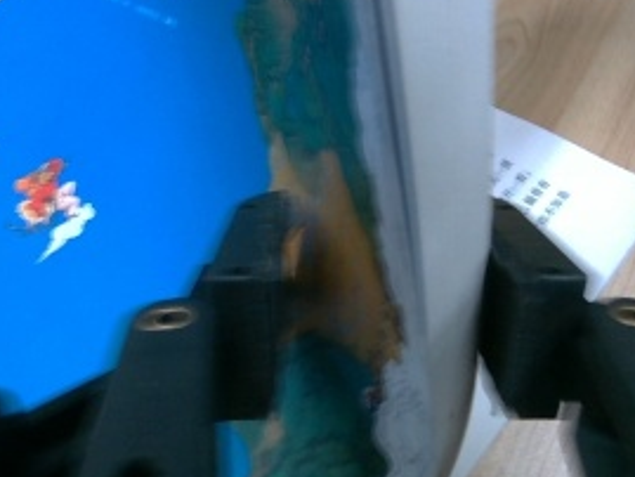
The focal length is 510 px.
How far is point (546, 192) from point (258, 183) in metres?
0.100

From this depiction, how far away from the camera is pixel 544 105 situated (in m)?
0.193

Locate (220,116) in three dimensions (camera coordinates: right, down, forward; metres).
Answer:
(-0.038, -0.048, 0.204)

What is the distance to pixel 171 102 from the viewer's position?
0.212 meters

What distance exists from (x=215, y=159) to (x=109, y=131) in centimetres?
5.0

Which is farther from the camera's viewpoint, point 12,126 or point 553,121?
point 12,126

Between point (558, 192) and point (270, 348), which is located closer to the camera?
point (270, 348)

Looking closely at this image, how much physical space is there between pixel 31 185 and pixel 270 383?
162 millimetres

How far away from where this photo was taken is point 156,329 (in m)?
0.072

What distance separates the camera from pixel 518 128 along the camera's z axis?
7.39 inches

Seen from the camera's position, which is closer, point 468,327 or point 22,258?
point 468,327

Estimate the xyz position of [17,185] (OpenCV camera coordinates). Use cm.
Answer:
(-11.5, -2.0, 20.1)

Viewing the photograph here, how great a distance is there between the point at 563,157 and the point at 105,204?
0.166m

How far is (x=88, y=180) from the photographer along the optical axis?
19.7 cm

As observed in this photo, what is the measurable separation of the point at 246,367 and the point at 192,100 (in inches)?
6.14

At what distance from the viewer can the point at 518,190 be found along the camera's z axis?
0.568 feet

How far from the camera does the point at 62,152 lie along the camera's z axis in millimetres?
206

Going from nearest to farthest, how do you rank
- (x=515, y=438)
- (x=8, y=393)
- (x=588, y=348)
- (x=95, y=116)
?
(x=588, y=348) → (x=515, y=438) → (x=8, y=393) → (x=95, y=116)

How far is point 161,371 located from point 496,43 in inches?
8.10

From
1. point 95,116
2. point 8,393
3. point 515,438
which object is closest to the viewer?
point 515,438

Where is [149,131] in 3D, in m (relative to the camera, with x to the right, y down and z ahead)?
(-0.066, -0.042, 0.206)

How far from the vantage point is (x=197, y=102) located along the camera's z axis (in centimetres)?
21.0

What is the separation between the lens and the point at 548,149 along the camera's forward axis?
0.181 metres
